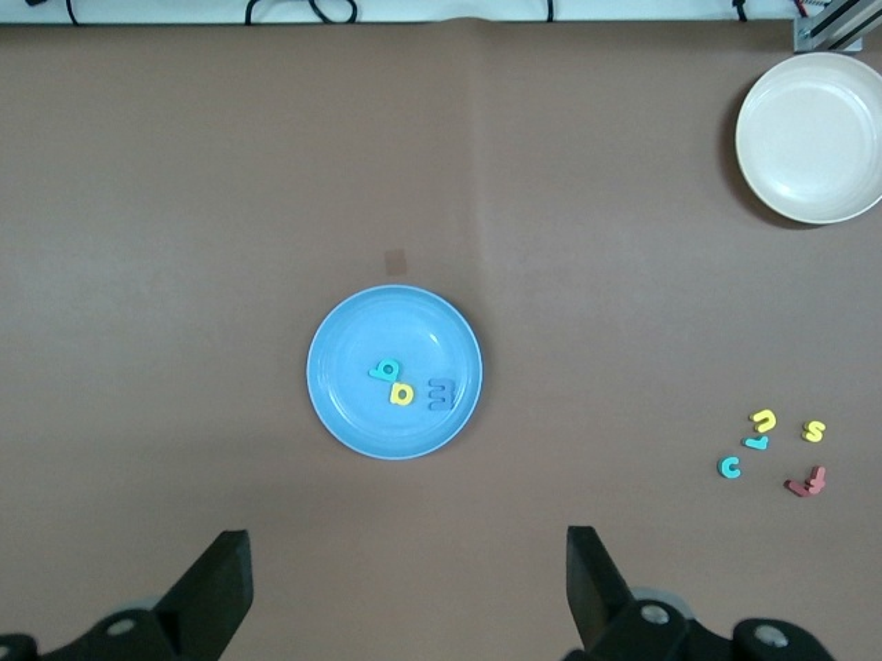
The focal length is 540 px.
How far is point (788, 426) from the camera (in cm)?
63.4
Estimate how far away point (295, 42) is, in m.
0.626
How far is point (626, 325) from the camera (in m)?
0.631
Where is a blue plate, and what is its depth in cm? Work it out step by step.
Position in the image: (393, 364)
Endpoints: (394, 285), (394, 459)
Size in pixels = 459 - 285 = 174 px
Actual size: about 19.8 cm
Distance from the camera = focal length * actual size / size in pixels = 540 * 19.8 / 174 = 61.4 cm
